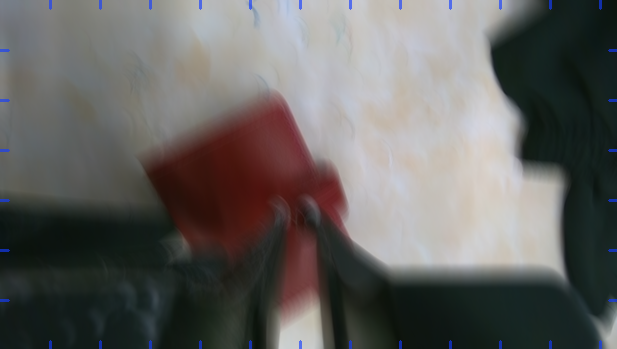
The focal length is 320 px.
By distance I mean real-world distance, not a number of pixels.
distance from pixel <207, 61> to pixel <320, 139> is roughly 7.1 cm
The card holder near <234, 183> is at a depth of 14.8 cm.
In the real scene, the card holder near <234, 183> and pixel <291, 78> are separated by 6.3 cm, point to point.
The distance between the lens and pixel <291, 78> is 16.6 cm.
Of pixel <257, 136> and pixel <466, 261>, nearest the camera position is pixel <257, 136>.
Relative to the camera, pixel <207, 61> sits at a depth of 15.2 cm.
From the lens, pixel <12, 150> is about 13.7 cm away.
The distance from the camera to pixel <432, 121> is 19.6 cm.
